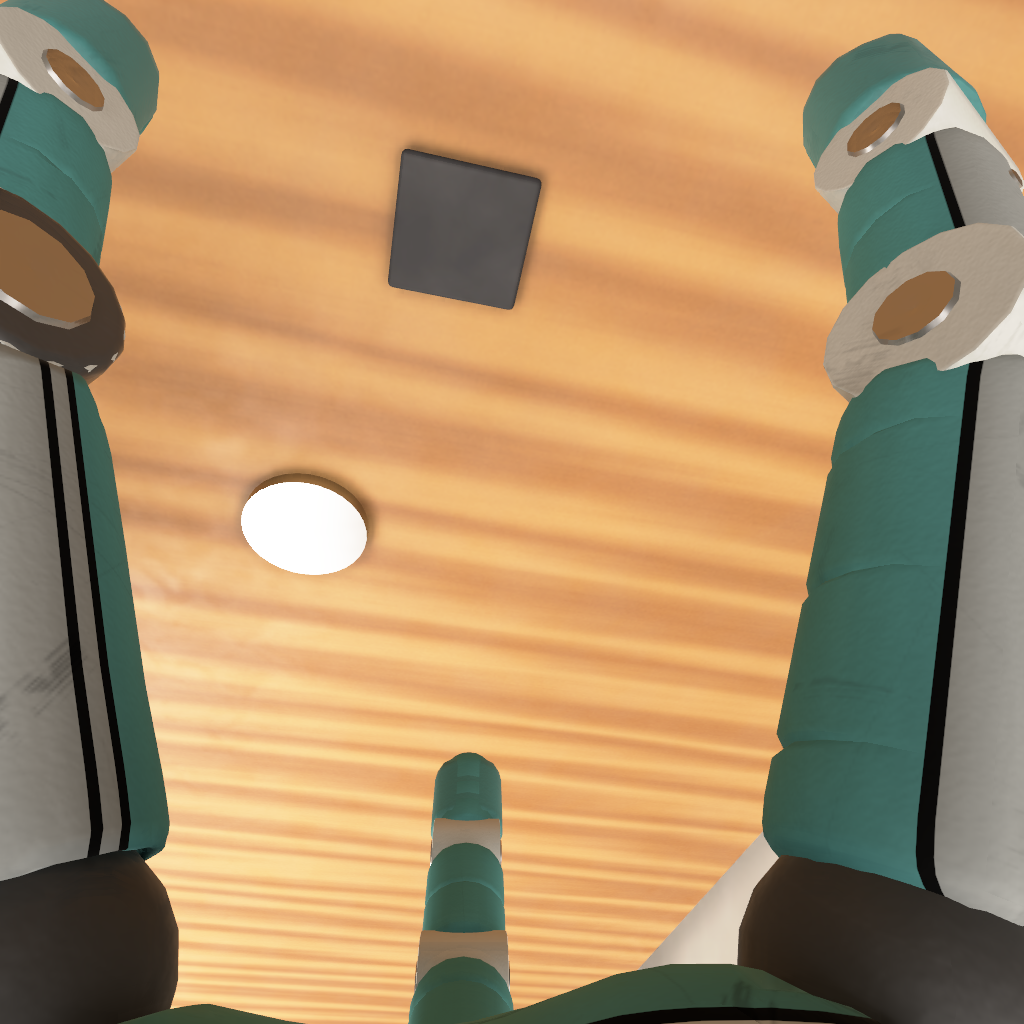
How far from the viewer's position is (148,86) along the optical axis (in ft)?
0.30

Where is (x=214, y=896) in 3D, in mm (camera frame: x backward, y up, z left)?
(-730, -395, 305)

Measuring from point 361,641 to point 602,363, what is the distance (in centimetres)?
25.3

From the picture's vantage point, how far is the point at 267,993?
919mm

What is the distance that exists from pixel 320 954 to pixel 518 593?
2.125ft

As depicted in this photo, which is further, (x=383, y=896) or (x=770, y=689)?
(x=383, y=896)

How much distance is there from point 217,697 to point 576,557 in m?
0.29

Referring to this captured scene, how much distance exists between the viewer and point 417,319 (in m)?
0.33

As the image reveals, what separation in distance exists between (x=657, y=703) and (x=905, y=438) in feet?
1.66

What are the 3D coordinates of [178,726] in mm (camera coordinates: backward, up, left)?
(-538, -162, 252)

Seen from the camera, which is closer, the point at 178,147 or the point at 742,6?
the point at 742,6

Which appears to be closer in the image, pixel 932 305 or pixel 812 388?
pixel 932 305

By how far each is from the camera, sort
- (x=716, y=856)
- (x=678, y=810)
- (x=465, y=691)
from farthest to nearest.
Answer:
(x=716, y=856) → (x=678, y=810) → (x=465, y=691)

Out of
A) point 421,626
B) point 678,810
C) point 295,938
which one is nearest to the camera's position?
point 421,626

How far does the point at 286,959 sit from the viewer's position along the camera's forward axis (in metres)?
0.84

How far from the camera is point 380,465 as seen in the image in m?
0.39

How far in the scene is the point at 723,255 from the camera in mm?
317

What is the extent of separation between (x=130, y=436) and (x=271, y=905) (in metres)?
0.59

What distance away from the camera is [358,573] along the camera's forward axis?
439mm

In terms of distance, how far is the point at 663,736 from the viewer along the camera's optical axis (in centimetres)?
56.0

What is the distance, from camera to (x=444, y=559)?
43.3 centimetres

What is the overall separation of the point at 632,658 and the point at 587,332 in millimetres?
250

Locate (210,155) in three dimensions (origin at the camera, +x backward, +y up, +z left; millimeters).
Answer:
(-287, 144, 122)
